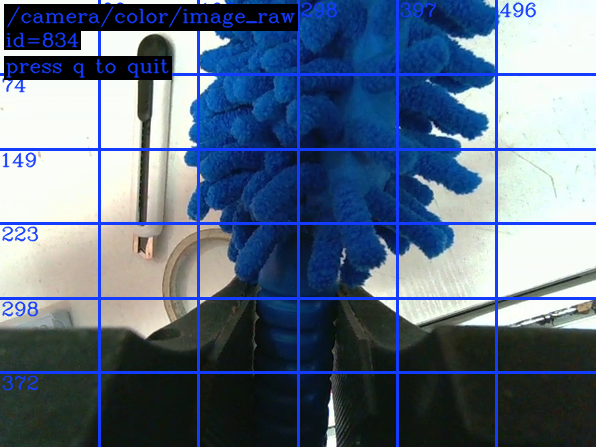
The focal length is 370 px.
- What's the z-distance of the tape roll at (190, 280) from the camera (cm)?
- 27.5cm
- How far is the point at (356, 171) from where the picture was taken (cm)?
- 9.6cm
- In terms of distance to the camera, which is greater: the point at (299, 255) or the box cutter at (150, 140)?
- the box cutter at (150, 140)
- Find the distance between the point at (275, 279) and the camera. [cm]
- 10.8cm
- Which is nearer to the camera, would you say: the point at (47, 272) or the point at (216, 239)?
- the point at (216, 239)
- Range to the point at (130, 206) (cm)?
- 28.7cm
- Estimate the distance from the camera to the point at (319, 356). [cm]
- 11.0cm
